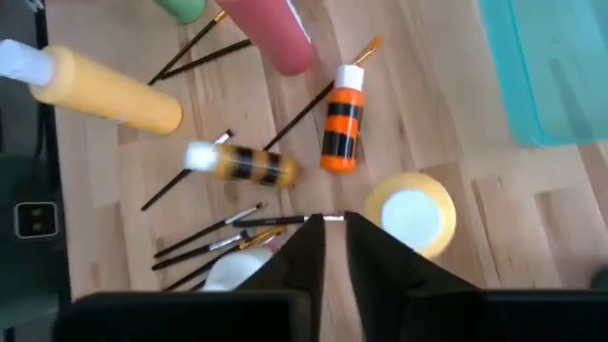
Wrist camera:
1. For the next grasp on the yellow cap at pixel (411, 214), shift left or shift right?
Going by the photo, right.
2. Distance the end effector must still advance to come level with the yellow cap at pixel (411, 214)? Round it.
Something like 1 inch.
